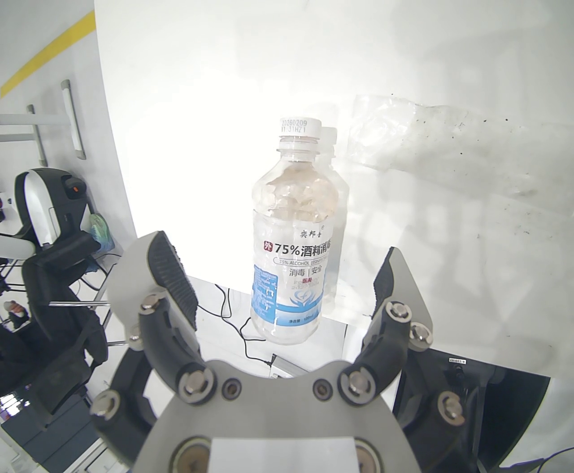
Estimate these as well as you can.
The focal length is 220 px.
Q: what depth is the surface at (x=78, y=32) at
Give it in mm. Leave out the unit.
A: 1027
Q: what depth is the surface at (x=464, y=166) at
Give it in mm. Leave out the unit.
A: 139
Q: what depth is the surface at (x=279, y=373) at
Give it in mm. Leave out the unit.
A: 1170
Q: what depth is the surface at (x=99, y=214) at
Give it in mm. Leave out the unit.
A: 1475
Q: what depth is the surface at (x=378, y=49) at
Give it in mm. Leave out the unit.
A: 136
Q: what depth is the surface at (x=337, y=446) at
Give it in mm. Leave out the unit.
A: 45
